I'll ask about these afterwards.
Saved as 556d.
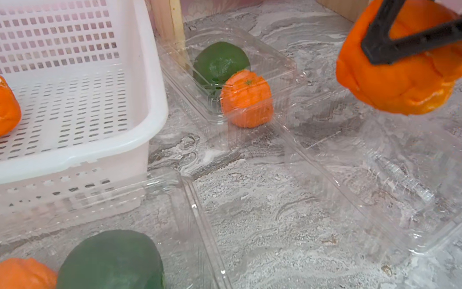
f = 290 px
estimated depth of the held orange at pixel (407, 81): 6.4 inches
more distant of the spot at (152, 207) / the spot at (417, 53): the spot at (152, 207)
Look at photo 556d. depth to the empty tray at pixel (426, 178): 11.6 inches
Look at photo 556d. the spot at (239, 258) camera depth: 9.6 inches
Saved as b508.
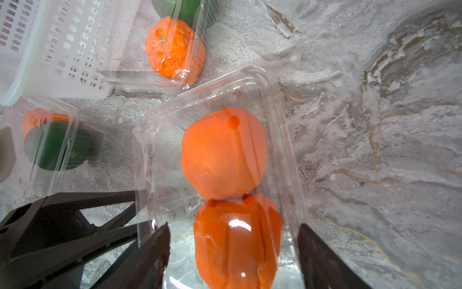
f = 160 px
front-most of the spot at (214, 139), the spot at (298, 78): the spot at (214, 139)
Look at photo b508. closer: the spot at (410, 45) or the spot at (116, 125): the spot at (410, 45)
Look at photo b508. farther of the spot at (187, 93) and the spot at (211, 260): the spot at (187, 93)
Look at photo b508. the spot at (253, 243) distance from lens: 4.2 inches
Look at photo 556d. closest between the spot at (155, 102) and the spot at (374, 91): the spot at (374, 91)
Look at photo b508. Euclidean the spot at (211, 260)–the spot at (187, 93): 7.0 inches
